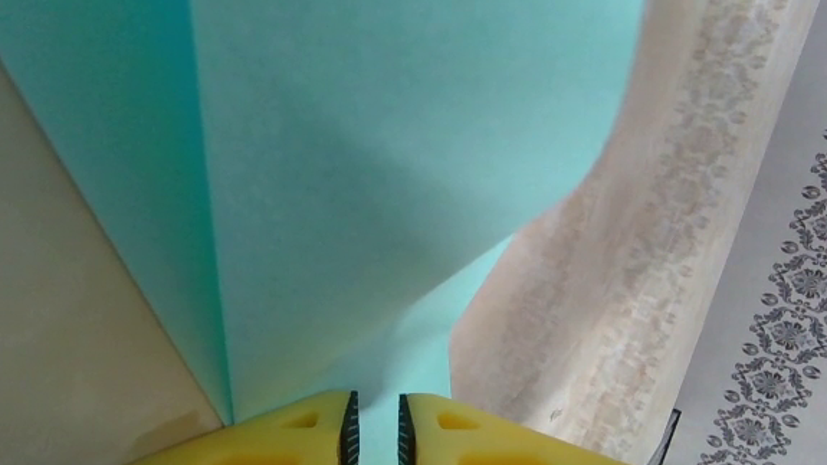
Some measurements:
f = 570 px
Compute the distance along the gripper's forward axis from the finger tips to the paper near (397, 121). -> 0.4 inches.
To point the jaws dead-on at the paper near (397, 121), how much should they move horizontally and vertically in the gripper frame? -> 0.1 inches to the right and 1.9 inches up.
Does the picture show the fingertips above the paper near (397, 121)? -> No.
